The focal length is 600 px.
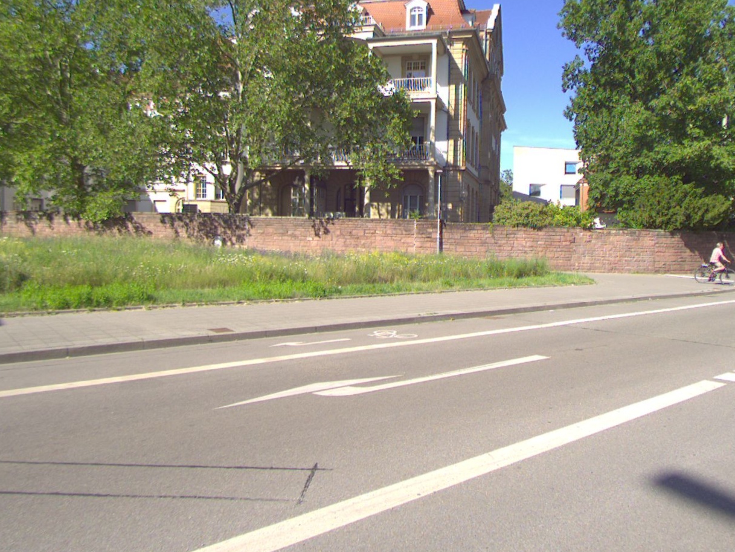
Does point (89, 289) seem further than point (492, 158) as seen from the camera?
No

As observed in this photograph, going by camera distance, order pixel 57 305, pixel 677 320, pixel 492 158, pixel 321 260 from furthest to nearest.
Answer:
pixel 492 158 > pixel 321 260 > pixel 677 320 > pixel 57 305

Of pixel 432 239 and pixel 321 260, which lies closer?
pixel 321 260

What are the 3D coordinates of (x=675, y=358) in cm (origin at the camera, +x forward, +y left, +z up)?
(824, -425, -110)

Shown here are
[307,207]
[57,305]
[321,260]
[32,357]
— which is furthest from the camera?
[307,207]

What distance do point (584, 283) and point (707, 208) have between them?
47.6 feet

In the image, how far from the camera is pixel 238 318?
10.9m

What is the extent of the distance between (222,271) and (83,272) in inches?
127

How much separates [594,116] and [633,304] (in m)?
26.3

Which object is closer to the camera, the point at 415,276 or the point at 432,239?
the point at 415,276

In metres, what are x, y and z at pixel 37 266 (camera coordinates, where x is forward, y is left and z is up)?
(12.00, 6.52, 0.19)

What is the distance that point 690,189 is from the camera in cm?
3136

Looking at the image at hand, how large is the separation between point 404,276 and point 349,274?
219 cm

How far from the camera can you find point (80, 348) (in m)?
8.24

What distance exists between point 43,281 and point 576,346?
9.96m

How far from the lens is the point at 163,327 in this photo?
9.74 meters

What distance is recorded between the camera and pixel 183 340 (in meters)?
9.16

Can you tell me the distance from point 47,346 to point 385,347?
4.58 metres

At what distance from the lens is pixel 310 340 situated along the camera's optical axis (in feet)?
31.3

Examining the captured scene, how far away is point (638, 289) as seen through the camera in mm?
19807

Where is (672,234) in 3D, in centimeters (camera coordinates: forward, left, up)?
(3169, -1634, 216)

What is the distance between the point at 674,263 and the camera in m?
32.0

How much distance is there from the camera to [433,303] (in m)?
14.1
